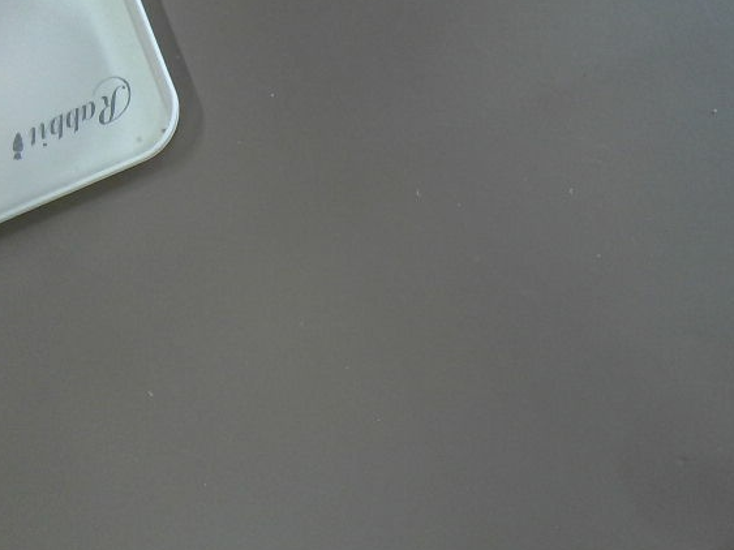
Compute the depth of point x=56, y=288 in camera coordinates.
40 cm
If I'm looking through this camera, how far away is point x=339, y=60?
38 cm
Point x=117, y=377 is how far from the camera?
40 cm
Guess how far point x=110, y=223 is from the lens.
40 cm
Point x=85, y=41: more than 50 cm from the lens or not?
no
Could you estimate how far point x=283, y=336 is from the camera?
38 cm
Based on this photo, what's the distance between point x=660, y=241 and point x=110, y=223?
34 cm
